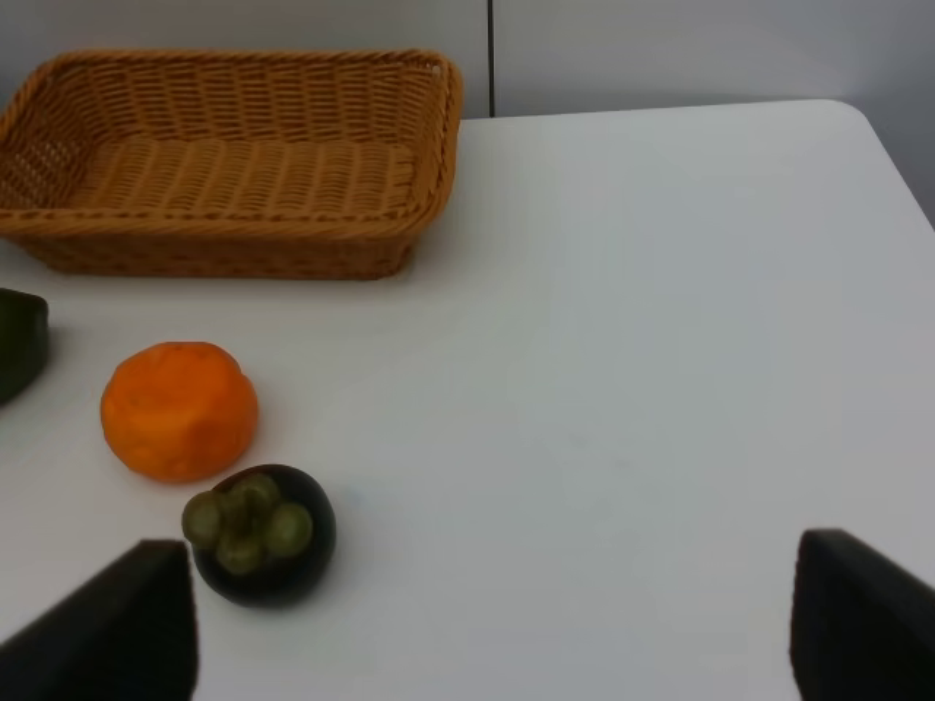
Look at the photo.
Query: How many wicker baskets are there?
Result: One basket
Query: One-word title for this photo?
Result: Tabletop
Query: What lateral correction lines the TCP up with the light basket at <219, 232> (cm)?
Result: About 13.8 cm to the left, I think.
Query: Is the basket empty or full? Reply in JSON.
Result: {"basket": "empty"}
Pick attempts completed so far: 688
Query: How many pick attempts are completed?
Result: So far, 688 pick attempts have been completed.
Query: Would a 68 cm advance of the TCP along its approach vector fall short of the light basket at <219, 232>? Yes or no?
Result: No.
